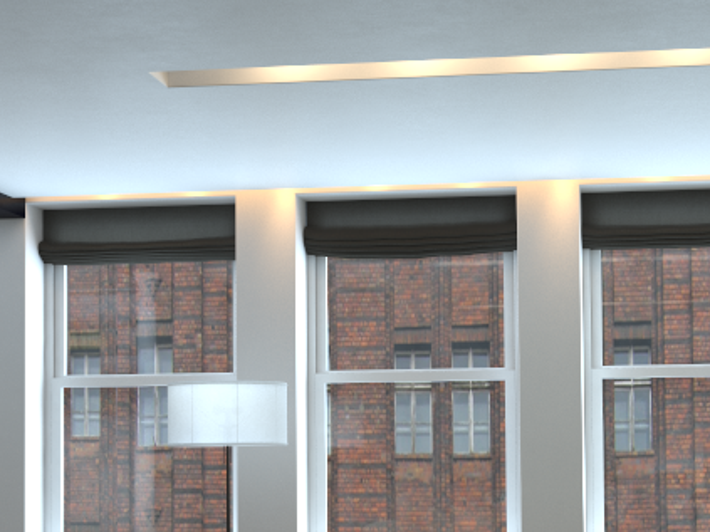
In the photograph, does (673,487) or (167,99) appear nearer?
(167,99)

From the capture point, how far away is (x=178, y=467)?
10.1 metres

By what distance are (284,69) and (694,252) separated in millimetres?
3797

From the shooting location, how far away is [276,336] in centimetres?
971

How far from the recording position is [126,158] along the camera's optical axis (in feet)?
28.4

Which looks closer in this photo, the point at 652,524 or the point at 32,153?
the point at 32,153

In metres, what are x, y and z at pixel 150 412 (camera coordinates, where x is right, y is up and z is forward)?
(-1.38, -0.99, 10.16)

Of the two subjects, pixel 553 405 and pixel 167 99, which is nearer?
pixel 167 99

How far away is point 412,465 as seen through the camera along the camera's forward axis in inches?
385

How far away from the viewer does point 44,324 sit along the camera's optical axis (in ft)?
34.0

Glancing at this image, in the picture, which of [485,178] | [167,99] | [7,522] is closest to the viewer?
[167,99]

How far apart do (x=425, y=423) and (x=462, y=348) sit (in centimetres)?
56

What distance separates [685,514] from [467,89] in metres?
3.75

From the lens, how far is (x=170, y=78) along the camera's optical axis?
702 centimetres

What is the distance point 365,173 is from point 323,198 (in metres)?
0.93

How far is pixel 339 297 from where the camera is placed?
33.0 ft

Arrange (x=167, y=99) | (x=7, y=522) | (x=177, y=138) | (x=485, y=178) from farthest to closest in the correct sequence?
(x=7, y=522) → (x=485, y=178) → (x=177, y=138) → (x=167, y=99)

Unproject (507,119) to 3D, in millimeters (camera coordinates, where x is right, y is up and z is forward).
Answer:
(782, 742, 7643)

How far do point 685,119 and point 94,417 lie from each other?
4683 millimetres

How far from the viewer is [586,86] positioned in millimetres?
6946

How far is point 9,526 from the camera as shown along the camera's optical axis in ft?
32.5

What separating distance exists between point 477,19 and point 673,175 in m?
3.57

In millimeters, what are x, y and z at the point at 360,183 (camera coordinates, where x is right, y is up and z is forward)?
(37, 511, 9431)
